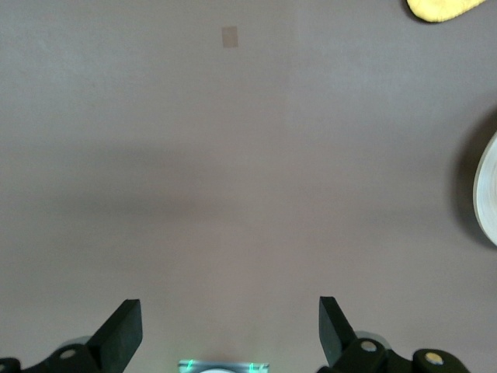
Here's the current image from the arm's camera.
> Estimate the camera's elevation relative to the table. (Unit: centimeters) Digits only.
50.7
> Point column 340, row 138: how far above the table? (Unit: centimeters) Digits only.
0.0
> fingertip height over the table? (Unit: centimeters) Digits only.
36.7
